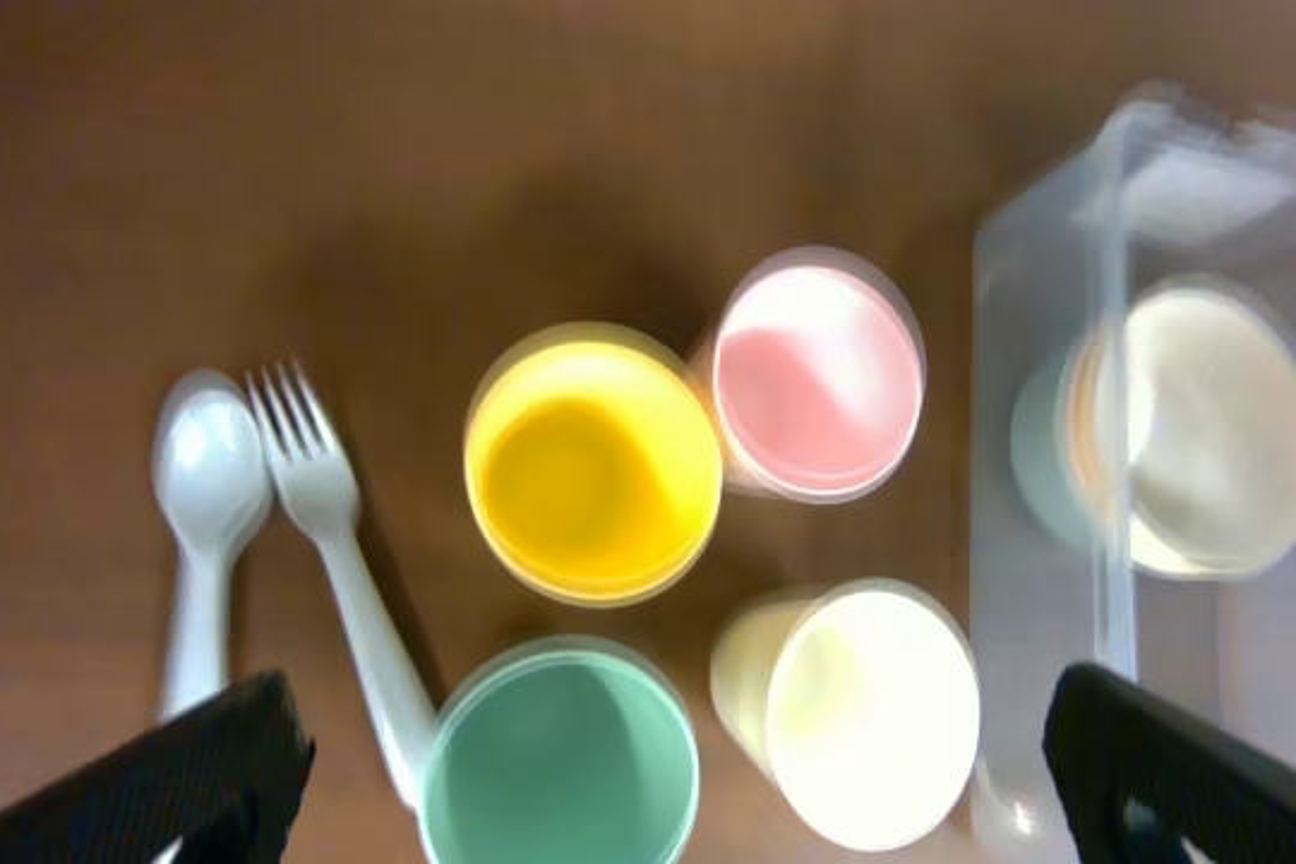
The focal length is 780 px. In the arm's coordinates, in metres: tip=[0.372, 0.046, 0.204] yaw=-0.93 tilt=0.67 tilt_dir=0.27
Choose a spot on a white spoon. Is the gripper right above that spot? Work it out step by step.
White spoon: at (210, 457)
Where the gripper would land: (524, 608)
Offset right in the image ≈ -0.108 m
Offset up in the image ≈ 0.051 m
Image right, in the arm's axes = (cos(yaw), sin(yaw)) = (cos(-0.93), sin(-0.93)) = (0.598, -0.802)
Image up, in the arm's axes = (-sin(yaw), cos(yaw)) = (0.802, 0.598)
Move = offset right × image right + offset up × image up = -0.108 × (0.598, -0.802) + 0.051 × (0.802, 0.598) = (-0.024, 0.117) m
Goal = tip + move = (0.372, 0.046) + (-0.024, 0.117) = (0.348, 0.163) m
Length of the move = √((-0.024)² + 0.117²) = 0.119 m
Lined up (within 0.02 m)? 0.119 ≥ 0.02, so no
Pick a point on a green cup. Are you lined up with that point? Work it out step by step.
Green cup: at (562, 771)
Where the gripper would land: (524, 608)
Offset right in the image ≈ 0.015 m
Offset up in the image ≈ -0.057 m
Image right, in the arm's axes = (cos(yaw), sin(yaw)) = (cos(-0.93), sin(-0.93)) = (0.598, -0.802)
Image up, in the arm's axes = (-sin(yaw), cos(yaw)) = (0.802, 0.598)
Move = offset right × image right + offset up × image up = 0.015 × (0.598, -0.802) + (-0.057) × (0.802, 0.598) = (-0.037, -0.046) m
Goal = tip + move = (0.372, 0.046) + (-0.037, -0.046) = (0.335, 0.000) m
Length of the move = √((-0.037)² + (-0.046)²) = 0.059 m
Lined up (within 0.02 m)? 0.059 ≥ 0.02, so no
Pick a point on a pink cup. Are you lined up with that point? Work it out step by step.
Pink cup: at (812, 361)
Where the gripper would land: (524, 608)
Offset right in the image ≈ 0.099 m
Offset up in the image ≈ 0.092 m
Image right, in the arm's axes = (cos(yaw), sin(yaw)) = (cos(-0.93), sin(-0.93)) = (0.598, -0.802)
Image up, in the arm's axes = (-sin(yaw), cos(yaw)) = (0.802, 0.598)
Move = offset right × image right + offset up × image up = 0.099 × (0.598, -0.802) + 0.092 × (0.802, 0.598) = (0.133, -0.024) m
Goal = tip + move = (0.372, 0.046) + (0.133, -0.024) = (0.505, 0.022) m
Length of the move = √(0.133² + (-0.024)²) = 0.135 m
Lined up (within 0.02 m)? 0.135 ≥ 0.02, so no
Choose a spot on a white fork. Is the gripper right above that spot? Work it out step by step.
White fork: at (310, 469)
Where the gripper would land: (524, 608)
Offset right in the image ≈ -0.077 m
Offset up in the image ≈ 0.049 m
Image right, in the arm's axes = (cos(yaw), sin(yaw)) = (cos(-0.93), sin(-0.93)) = (0.598, -0.802)
Image up, in the arm's axes = (-sin(yaw), cos(yaw)) = (0.802, 0.598)
Move = offset right × image right + offset up × image up = -0.077 × (0.598, -0.802) + 0.049 × (0.802, 0.598) = (-0.007, 0.091) m
Goal = tip + move = (0.372, 0.046) + (-0.007, 0.091) = (0.365, 0.137) m
Length of the move = √((-0.007)² + 0.091²) = 0.091 m
Lined up (within 0.02 m)? 0.091 ≥ 0.02, so no
